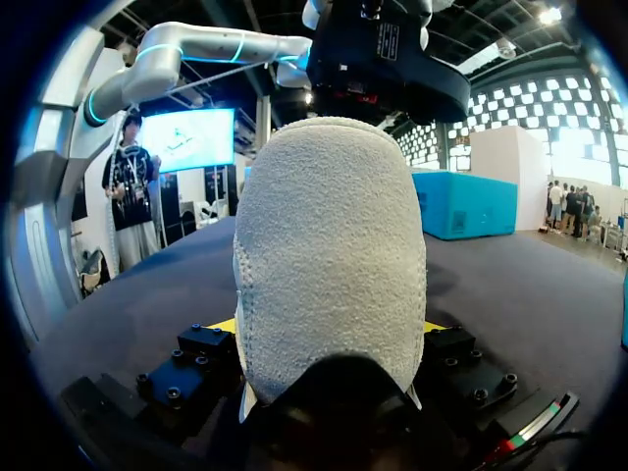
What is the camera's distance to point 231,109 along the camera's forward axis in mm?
1668

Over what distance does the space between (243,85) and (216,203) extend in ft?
11.764

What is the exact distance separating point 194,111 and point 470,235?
7.753ft

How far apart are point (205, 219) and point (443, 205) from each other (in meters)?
3.733

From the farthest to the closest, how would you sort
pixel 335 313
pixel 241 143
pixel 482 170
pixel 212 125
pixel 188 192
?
1. pixel 241 143
2. pixel 482 170
3. pixel 188 192
4. pixel 212 125
5. pixel 335 313

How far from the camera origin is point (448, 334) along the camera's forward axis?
72 mm

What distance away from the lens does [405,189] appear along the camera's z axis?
0.063 metres

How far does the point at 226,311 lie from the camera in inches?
6.82

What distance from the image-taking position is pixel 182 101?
3.227 m

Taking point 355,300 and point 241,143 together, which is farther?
point 241,143

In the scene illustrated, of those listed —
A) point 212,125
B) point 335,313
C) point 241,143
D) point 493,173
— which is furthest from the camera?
point 241,143

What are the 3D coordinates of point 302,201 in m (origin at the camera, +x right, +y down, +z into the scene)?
(-0.007, -0.011, 0.057)

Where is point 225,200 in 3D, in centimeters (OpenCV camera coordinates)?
(-196.9, -78.3, 358.4)

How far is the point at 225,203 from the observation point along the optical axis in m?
3.587

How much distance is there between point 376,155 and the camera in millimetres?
61

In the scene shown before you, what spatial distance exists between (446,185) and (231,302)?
0.415m

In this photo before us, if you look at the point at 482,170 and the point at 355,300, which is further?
the point at 482,170

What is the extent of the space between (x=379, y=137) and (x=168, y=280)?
12.33 inches

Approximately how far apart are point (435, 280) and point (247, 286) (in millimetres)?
229

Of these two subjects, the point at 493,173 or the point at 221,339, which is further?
the point at 493,173

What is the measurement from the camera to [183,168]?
5.080 ft

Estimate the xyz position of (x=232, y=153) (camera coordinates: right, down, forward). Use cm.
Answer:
(-96.8, -89.1, 180.4)

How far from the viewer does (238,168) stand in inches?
172.87
